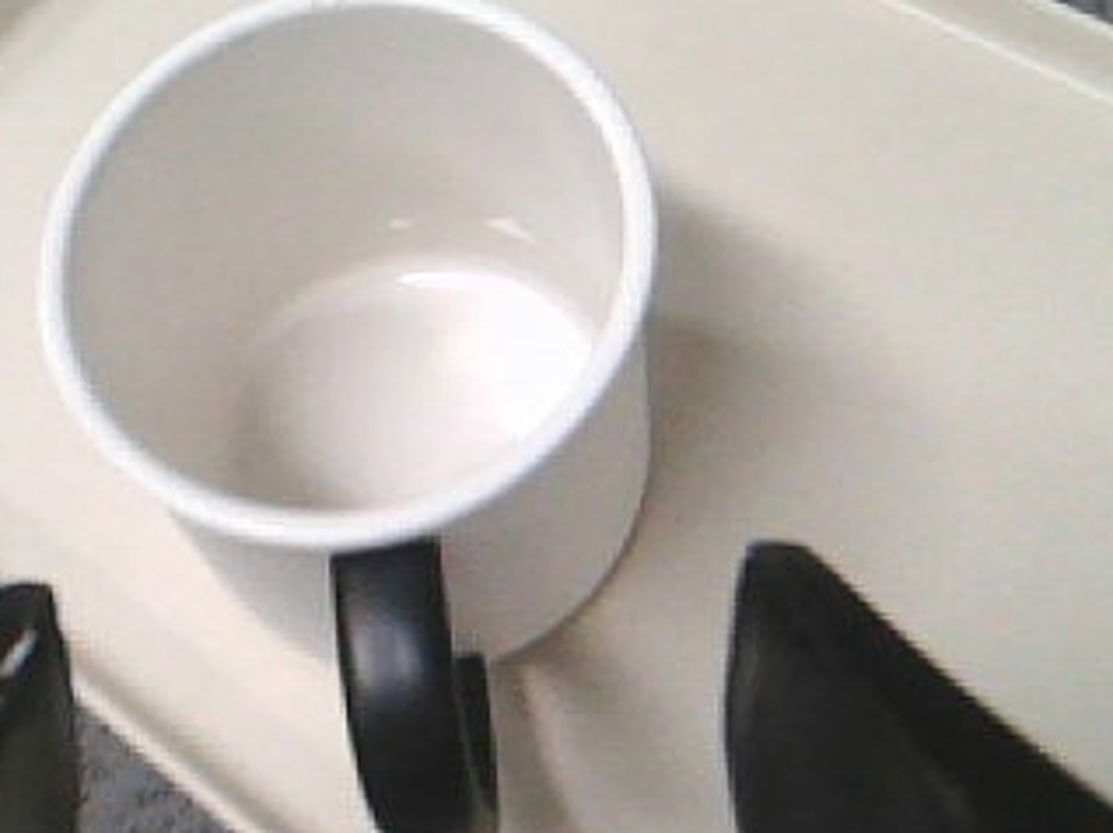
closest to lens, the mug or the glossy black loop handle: glossy black loop handle
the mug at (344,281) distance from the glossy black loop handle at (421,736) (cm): 13
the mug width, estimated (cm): 8
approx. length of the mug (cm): 12
